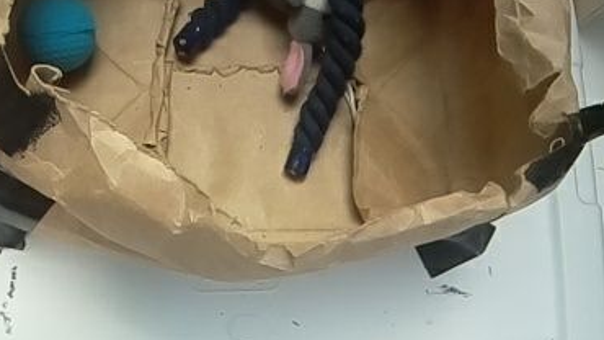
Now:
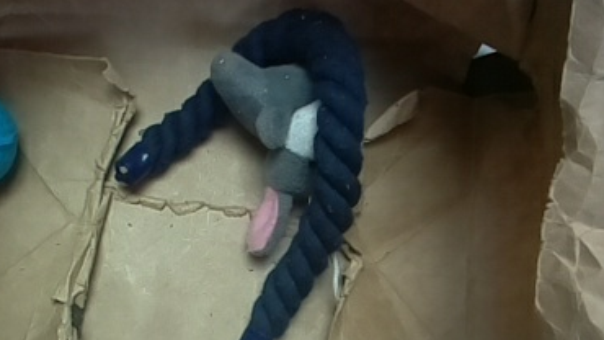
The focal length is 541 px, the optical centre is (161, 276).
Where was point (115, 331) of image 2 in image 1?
[190, 169]
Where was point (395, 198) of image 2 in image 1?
[384, 42]
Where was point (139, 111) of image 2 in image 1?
[181, 3]
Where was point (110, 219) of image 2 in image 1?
[173, 86]
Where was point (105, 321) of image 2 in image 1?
[182, 162]
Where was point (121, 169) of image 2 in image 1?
[180, 42]
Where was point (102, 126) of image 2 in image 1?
[155, 16]
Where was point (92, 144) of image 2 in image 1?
[150, 30]
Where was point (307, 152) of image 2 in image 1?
[322, 6]
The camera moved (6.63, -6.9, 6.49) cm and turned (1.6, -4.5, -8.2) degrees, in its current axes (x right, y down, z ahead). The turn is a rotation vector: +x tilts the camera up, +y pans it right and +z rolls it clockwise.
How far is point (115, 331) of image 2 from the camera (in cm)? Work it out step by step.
In image 1: (190, 169)
Lens distortion: small
With the camera's turn undone = (190, 169) rotated by (-1.6, 4.5, 8.2) degrees = (246, 192)
Parallax in y = 192 - 331 = -139 px
Pixels from centre = 192 - 276 = -84 px
Depth = (focal length * move down - pixels from centre * move ahead) / parallax = (541 * (-6.9) - (-84) * 6.49) / (-139) = (-3732.9 - (-545.16)) / (-139) = -3187.74 / (-139) = 22.9 cm
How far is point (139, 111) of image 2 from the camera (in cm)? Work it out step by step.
In image 1: (181, 3)
Lens distortion: small
With the camera's turn undone = (181, 3) rotated by (-1.6, 4.5, 8.2) degrees = (261, 28)
Parallax in x = 261 - 139 = 122 px
Pixels from centre = 261 - 161 = 100 px
Depth = (focal length * move right - pixels from centre * move ahead) / parallax = (541 * 6.63 - 100 * 6.49) / 122 = (3586.83 - 649) / 122 = 2937.83 / 122 = 24.1 cm
